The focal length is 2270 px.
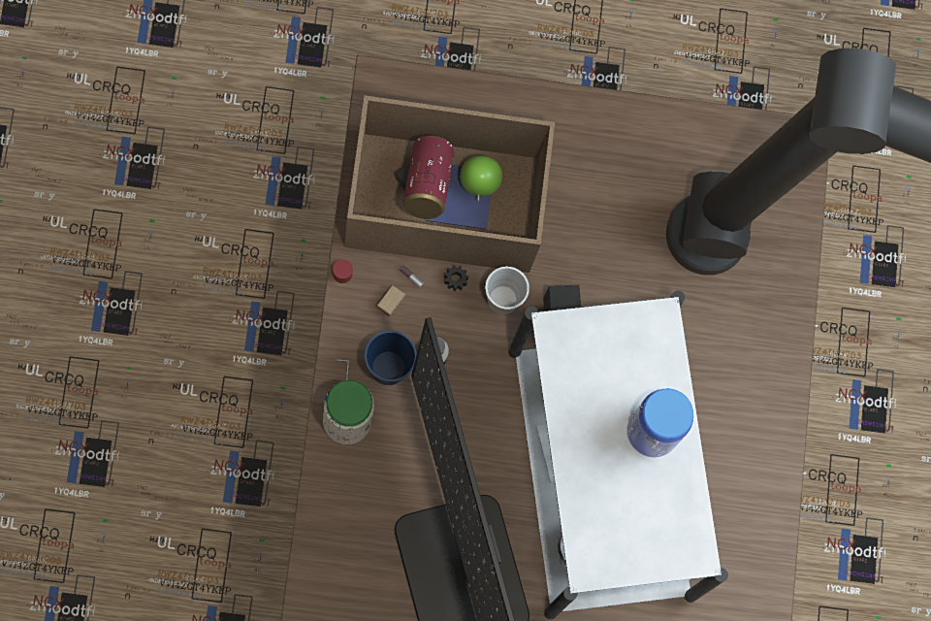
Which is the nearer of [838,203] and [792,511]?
[792,511]

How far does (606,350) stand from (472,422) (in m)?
0.322

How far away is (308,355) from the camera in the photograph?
14.431 feet

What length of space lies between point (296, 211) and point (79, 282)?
1.456 feet

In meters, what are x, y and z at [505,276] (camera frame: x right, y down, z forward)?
(0.064, -0.055, 3.611)

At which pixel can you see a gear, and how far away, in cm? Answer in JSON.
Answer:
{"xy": [456, 283], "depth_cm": 363.1}

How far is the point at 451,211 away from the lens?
367.1 centimetres

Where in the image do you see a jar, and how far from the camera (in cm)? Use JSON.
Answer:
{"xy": [348, 411], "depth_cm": 343.2}

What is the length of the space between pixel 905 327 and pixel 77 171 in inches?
65.35

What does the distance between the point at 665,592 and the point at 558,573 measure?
17.1 centimetres

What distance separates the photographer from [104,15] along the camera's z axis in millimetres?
4533

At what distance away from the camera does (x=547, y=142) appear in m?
3.555

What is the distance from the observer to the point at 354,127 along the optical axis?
3.700 m

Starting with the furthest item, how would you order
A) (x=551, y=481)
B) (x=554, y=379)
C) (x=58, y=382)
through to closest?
(x=58, y=382) → (x=551, y=481) → (x=554, y=379)

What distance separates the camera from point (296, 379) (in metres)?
4.385

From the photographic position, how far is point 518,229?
3.677 m

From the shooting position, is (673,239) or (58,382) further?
(58,382)

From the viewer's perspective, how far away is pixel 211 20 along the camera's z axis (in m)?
4.547

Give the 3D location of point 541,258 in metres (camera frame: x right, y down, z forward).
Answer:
(0.123, -0.084, 3.671)
